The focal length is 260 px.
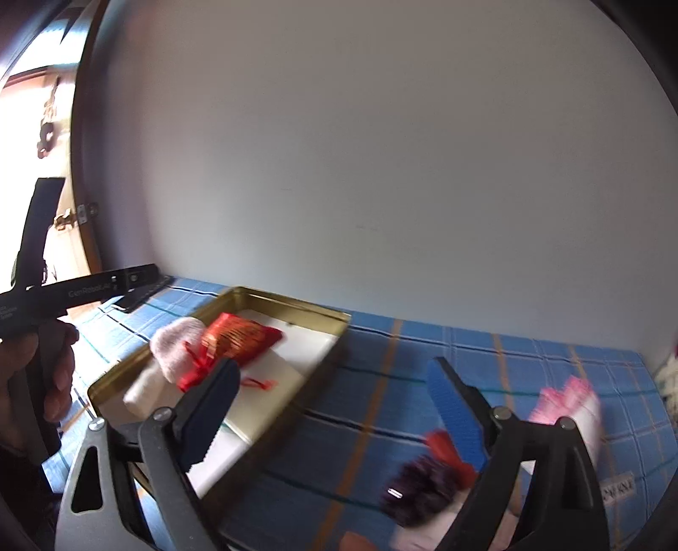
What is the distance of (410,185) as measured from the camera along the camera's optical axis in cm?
30.5

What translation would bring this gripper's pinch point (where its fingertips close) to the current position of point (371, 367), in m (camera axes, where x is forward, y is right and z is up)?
(0.170, 0.047, -0.057)

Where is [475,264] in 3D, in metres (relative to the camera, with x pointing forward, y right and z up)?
(0.317, 0.198, 0.035)

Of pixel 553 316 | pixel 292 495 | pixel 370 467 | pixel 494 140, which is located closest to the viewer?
pixel 292 495

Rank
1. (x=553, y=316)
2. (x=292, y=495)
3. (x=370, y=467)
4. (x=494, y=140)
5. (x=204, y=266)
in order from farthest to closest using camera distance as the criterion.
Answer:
(x=204, y=266)
(x=553, y=316)
(x=494, y=140)
(x=370, y=467)
(x=292, y=495)

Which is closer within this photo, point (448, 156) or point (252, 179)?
point (448, 156)

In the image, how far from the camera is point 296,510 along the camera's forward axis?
0.147m

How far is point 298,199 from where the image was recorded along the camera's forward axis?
36.8cm

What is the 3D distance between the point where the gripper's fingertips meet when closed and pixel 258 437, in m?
0.097

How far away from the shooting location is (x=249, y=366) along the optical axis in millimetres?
226

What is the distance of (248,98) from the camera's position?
0.315 m

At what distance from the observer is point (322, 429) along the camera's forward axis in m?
0.224

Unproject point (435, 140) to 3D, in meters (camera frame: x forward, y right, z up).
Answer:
(0.267, 0.131, 0.187)

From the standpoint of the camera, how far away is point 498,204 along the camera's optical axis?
10.66 inches

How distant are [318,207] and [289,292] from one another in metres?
0.159

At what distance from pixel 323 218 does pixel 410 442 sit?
30.7 cm

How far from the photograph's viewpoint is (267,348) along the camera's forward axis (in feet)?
0.814

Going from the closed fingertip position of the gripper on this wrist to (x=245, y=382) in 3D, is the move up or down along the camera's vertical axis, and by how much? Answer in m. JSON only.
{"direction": "down", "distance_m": 0.046}

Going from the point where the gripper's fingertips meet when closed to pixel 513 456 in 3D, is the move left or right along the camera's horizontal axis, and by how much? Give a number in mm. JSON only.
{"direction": "right", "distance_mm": 49}

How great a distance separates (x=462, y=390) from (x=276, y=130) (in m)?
0.392

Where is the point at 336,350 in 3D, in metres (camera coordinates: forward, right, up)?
(0.282, 0.005, -0.067)

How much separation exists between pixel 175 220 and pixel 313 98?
38.4 cm

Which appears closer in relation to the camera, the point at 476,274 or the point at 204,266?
the point at 476,274

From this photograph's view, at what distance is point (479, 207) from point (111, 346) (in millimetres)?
590

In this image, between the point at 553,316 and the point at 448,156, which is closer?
the point at 448,156

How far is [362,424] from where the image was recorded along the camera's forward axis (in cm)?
22.9

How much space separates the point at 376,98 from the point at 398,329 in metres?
0.324
